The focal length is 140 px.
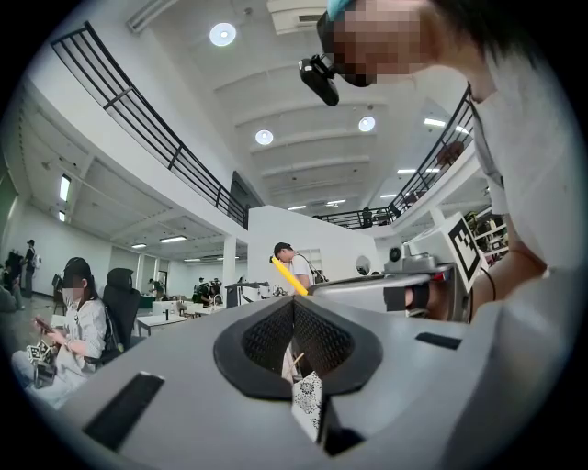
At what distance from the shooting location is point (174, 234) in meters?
3.497

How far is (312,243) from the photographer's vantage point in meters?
4.021

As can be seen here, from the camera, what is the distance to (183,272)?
17.079 feet

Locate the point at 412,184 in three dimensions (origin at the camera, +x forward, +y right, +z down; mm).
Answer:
(4156, 4579, -1868)

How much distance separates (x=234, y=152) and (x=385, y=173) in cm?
694.9

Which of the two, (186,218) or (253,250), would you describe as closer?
(186,218)

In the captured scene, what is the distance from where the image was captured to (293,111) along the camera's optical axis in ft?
12.103

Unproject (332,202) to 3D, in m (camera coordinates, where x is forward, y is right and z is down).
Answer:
(8.130, 2.371, -1.851)

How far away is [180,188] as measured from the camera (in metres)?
1.965

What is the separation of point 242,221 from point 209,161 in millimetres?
2253

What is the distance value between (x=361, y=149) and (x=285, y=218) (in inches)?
175.27

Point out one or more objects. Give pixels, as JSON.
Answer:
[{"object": "knife", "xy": [288, 275]}]

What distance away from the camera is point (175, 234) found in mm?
3442

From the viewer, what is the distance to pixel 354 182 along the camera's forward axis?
6.672 m

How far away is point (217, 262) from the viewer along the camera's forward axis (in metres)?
5.578

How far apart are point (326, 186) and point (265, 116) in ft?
14.538

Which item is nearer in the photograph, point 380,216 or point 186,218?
point 186,218

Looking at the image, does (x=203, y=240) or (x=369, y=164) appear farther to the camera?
(x=369, y=164)
